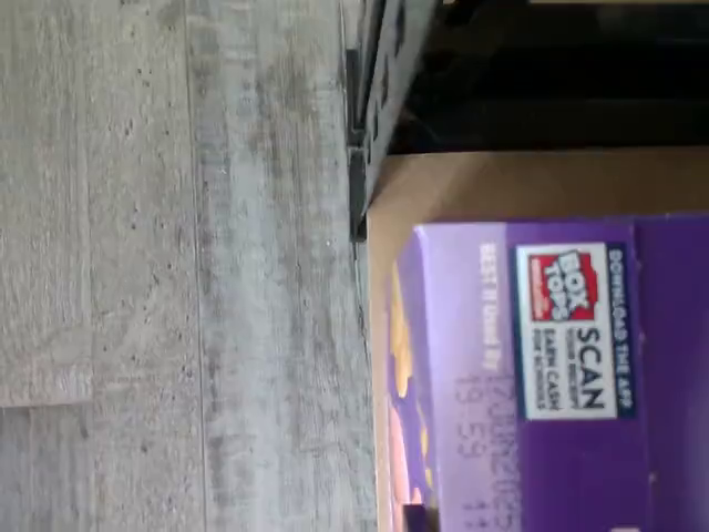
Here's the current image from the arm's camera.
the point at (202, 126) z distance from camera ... 15 in
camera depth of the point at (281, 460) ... 14 in
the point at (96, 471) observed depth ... 14 in
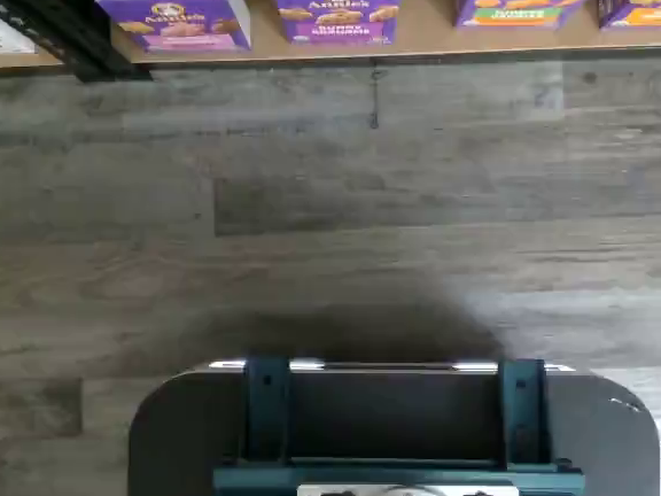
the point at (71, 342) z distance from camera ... 39 in
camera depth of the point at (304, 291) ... 39 in
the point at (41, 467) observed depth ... 39 in
